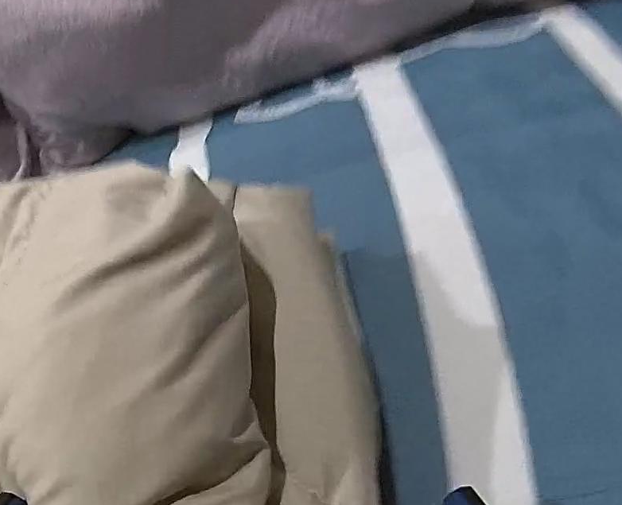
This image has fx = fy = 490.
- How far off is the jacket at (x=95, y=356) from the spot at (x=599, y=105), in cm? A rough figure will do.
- around 25 centimeters
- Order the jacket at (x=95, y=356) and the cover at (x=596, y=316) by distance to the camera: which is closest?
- the jacket
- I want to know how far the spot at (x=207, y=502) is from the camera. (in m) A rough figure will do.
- around 0.09 meters
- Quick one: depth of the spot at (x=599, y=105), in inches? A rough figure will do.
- around 8 inches
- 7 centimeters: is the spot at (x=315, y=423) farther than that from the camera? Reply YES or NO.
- YES
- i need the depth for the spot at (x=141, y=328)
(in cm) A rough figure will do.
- around 10 centimeters
